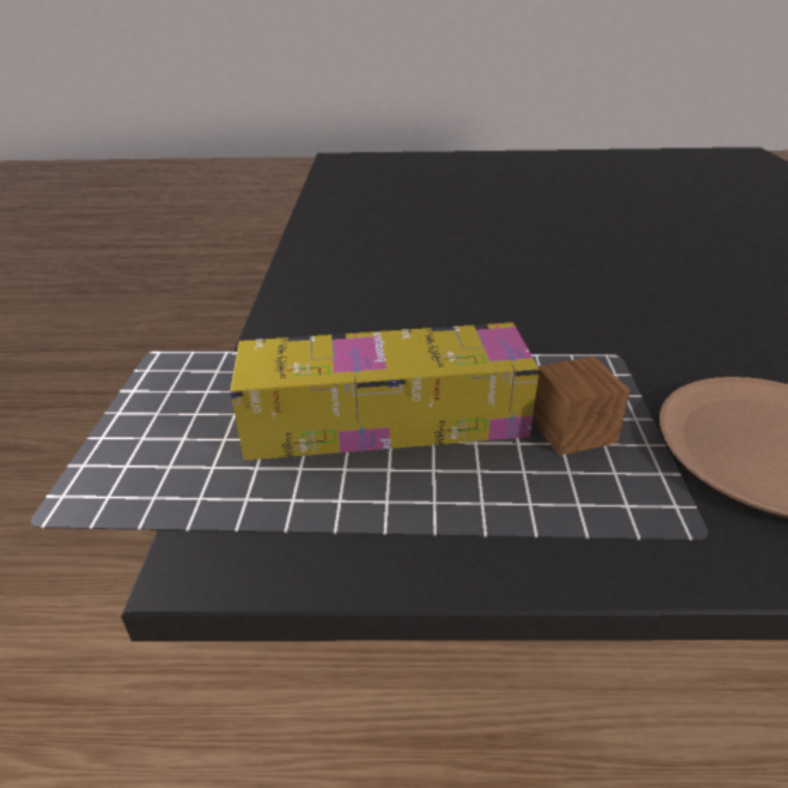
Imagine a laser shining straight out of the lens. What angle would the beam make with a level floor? 35°
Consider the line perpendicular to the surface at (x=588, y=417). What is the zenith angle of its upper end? 90°
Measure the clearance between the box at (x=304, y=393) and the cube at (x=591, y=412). 8 millimeters
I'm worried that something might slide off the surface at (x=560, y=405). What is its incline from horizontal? 89°
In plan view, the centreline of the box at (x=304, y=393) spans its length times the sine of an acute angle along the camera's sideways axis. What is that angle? 84°
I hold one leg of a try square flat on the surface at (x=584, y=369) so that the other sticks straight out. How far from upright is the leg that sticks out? 0°
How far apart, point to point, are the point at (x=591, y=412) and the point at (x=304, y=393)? 210 millimeters
